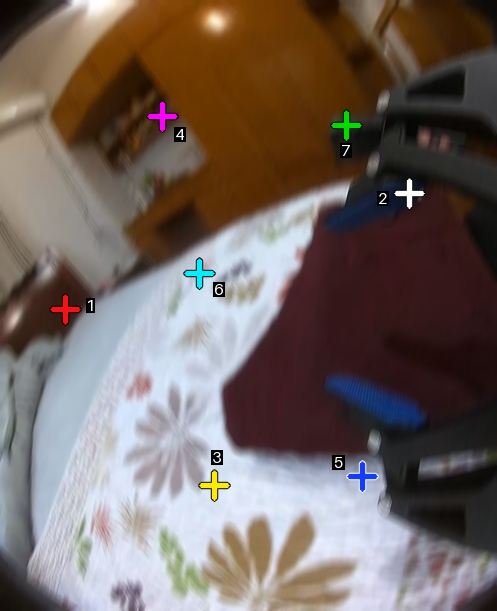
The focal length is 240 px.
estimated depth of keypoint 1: 54 inches
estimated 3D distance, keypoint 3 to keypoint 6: 19 inches
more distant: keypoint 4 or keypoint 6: keypoint 4
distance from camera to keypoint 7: 9 inches
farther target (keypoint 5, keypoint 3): keypoint 3
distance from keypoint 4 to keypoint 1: 71 inches
